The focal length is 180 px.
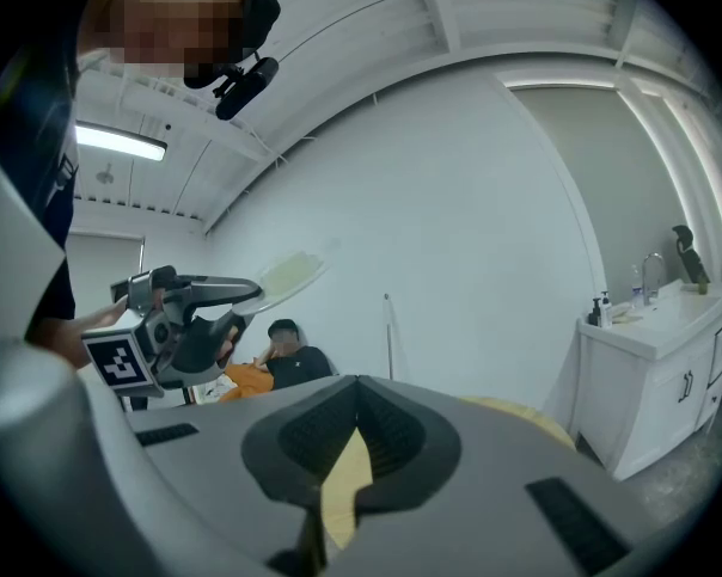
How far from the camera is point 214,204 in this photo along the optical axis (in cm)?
218.6

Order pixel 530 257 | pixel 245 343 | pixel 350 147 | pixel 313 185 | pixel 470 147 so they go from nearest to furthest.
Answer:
pixel 530 257, pixel 470 147, pixel 350 147, pixel 313 185, pixel 245 343

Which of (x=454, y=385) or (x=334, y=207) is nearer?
(x=454, y=385)

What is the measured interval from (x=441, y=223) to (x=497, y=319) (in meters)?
0.563

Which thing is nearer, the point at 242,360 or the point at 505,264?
the point at 505,264

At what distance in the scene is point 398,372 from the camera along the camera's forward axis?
989 millimetres

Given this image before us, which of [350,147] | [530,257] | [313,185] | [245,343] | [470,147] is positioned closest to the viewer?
[530,257]

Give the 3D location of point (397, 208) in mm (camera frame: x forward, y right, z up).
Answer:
(1018, 216, 476)

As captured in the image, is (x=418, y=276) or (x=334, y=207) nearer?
(x=418, y=276)

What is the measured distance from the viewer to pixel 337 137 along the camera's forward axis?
1.279 meters

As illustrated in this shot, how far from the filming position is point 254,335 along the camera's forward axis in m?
1.768

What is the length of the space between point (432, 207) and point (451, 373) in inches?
35.50

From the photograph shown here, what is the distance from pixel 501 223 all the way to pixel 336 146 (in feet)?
4.451

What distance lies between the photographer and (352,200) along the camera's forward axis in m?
1.183

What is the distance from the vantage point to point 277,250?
1.580 metres

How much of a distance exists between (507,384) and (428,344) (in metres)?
0.462

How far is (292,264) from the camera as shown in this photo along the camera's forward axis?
19.6 centimetres

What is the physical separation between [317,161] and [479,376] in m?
1.939

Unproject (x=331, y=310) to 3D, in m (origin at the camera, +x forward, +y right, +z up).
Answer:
(1.240, -0.203, -0.149)

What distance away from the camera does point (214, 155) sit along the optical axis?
1.387 metres

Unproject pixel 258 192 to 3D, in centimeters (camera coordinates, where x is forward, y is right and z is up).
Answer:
(183.5, -120.3, 112.8)

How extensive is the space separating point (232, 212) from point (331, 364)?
99.09 inches

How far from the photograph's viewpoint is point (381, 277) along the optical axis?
1.059 meters
